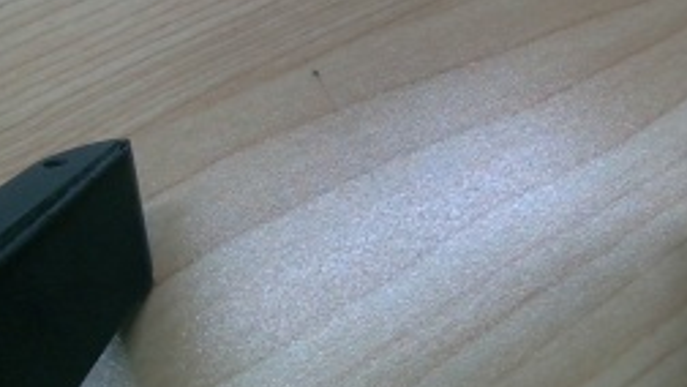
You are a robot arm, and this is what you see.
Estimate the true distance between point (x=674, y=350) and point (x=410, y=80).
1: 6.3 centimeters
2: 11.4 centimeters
1
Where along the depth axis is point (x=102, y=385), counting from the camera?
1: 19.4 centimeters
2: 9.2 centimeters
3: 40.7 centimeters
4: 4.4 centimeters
2
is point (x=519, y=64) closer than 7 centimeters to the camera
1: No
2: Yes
1
